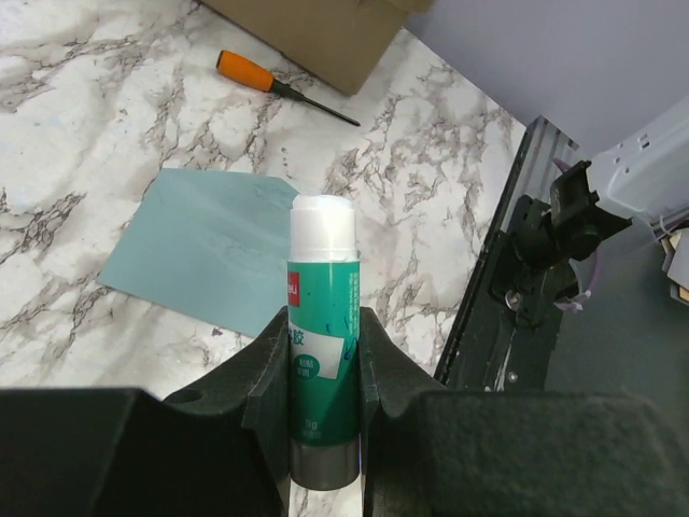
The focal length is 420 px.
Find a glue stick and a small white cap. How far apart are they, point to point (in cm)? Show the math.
Glue stick: at (324, 257), depth ≈ 10.4 cm
Small white cap: at (324, 220), depth ≈ 10.4 cm
Difference across the image ≈ 0.9 cm
Depth difference = 10.4 - 10.4 = 0.0 cm
Distance = sqrt(difference across the image^2 + depth difference^2) = sqrt(0.9^2 + 0.0^2) = 0.9 cm
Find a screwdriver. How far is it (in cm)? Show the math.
Pixel: (235, 67)
Opposite edges: (218, 59), (360, 124)
Apparent span = sqrt((360 - 218)^2 + (124 - 59)^2) = 156 px
True span ≈ 18.7 cm
Distance = focal length * true span / apparent span = 420 * 18.7 / 156 = 50.3 cm
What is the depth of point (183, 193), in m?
0.414
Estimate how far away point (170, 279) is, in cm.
37.6
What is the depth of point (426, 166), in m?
0.581
